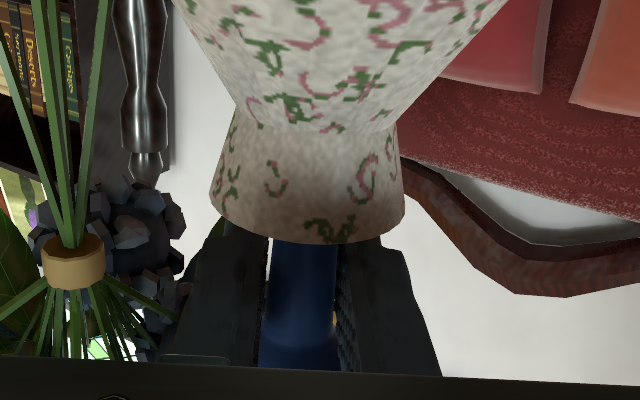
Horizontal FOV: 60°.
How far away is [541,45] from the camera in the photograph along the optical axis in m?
0.759

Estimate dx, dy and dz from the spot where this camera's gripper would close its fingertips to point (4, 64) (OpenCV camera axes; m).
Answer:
(-0.139, -0.069, 0.090)

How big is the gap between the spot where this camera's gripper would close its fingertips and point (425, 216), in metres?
0.978

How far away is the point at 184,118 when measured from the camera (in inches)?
52.32

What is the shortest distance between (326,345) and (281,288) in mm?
19

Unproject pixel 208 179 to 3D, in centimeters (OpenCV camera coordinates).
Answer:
(-27.3, -5.0, 136.0)

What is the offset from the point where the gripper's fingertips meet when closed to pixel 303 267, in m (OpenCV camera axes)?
(0.002, 0.008, -0.043)

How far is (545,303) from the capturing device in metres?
1.060

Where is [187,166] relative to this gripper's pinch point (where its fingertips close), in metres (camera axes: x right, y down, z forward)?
(-0.323, -0.090, 1.215)

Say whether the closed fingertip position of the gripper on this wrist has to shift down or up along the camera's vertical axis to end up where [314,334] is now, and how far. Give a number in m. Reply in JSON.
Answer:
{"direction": "down", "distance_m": 0.025}

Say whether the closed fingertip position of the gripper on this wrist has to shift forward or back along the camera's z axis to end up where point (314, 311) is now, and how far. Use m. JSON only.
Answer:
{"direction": "back", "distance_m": 0.038}

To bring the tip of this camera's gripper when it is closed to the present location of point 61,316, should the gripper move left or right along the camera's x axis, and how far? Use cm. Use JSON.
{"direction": "left", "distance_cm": 13.6}

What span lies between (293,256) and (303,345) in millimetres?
23

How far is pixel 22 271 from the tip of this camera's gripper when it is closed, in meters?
0.292

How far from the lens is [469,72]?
2.644ft

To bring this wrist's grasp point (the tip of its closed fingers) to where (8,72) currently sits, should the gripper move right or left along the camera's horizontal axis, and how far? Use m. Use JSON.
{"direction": "left", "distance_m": 0.138}

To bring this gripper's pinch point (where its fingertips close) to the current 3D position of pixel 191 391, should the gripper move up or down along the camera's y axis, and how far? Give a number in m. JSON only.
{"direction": "down", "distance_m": 0.018}

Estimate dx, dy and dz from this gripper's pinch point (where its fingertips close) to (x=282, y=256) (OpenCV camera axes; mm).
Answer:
(-3, 6, -42)

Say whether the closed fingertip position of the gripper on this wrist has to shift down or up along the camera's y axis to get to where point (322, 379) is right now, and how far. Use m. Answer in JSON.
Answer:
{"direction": "down", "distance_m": 0.017}
